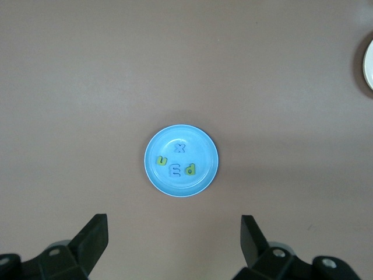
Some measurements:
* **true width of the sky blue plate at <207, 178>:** 20.2 cm
